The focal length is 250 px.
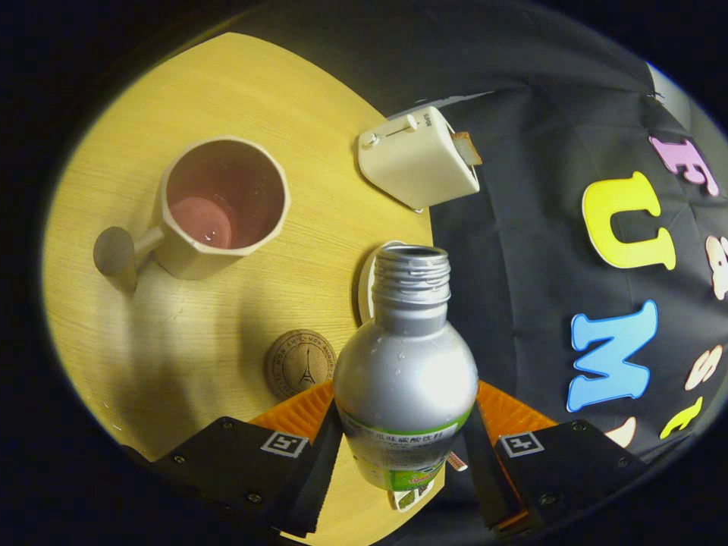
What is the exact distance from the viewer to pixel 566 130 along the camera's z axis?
451 millimetres

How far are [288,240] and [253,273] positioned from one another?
68 mm

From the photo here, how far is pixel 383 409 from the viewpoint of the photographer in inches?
3.23

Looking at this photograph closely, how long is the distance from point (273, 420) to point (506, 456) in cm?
10.0

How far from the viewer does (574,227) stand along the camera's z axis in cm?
46.2

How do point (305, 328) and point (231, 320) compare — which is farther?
point (305, 328)

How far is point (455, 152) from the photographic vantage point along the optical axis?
344 mm

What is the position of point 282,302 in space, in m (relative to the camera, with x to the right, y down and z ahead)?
(-0.091, 0.035, 0.262)

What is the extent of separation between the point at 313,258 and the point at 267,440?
260 mm

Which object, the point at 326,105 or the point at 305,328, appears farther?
the point at 326,105

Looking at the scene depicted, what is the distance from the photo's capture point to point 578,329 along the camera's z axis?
43.5 cm

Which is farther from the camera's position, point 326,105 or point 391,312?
point 326,105

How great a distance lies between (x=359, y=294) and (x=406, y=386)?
26.5 cm

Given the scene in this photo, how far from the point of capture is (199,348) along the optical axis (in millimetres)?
177

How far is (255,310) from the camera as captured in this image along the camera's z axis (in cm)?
23.5

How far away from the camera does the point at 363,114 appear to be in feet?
1.658

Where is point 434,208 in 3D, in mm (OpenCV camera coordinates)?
(202, -221, 695)
